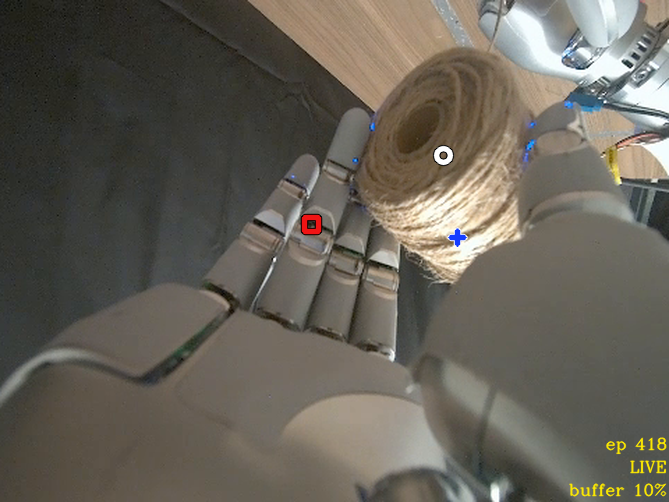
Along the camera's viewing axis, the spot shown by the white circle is 3.9 inches out.
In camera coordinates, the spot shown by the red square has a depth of 4.6 inches.
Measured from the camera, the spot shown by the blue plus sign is 4.2 inches away.
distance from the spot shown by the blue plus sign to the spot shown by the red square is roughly 2.1 inches
